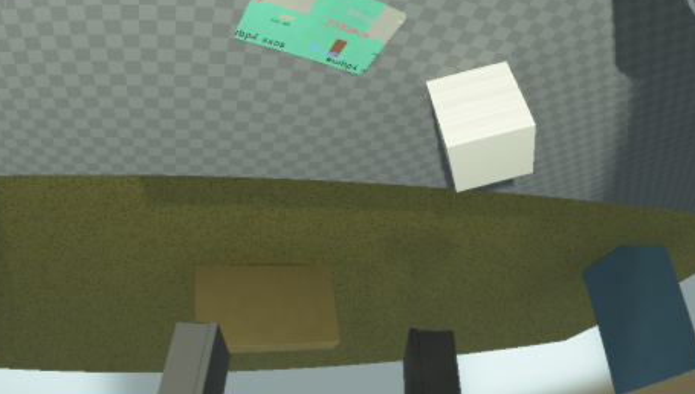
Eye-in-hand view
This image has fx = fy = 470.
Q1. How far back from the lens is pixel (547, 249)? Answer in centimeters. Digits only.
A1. 256.4

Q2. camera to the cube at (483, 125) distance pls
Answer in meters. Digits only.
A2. 0.278

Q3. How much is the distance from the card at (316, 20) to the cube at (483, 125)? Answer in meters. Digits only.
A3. 0.118

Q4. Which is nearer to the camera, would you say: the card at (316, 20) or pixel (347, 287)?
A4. card at (316, 20)

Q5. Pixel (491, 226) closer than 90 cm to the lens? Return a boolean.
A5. False

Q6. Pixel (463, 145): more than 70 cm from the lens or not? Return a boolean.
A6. False

